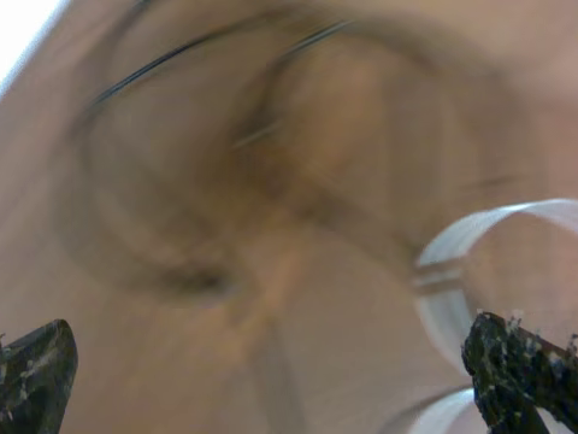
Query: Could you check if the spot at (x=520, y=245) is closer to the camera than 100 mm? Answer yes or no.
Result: No
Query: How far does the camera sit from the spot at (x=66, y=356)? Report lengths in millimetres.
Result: Approx. 91 mm
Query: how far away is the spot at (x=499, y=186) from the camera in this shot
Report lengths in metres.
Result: Approx. 0.260 m
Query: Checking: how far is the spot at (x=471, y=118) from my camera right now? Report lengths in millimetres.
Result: Approx. 274 mm
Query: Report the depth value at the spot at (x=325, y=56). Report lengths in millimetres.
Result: Approx. 306 mm
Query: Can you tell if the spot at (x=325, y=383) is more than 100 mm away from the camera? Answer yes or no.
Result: Yes
